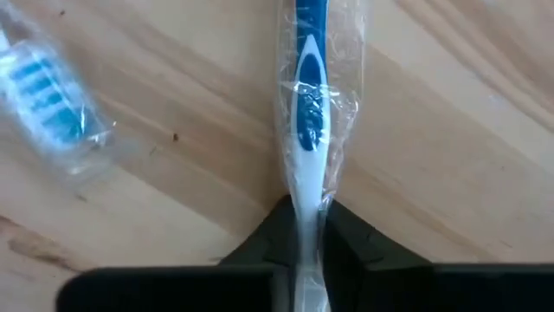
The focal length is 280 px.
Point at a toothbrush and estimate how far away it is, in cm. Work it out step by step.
Pixel: (310, 109)
Endpoints: (292, 154), (327, 155)
Apparent size = sqrt((327 - 292)**2 + (155 - 154)**2) = 35 px
True size ~ 1.1 cm
Distance from the camera = focal length * true size / apparent size = 280 * 1.1 / 35 = 8.8 cm
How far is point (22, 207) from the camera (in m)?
0.113
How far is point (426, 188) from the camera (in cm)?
10.6
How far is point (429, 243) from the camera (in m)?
0.111
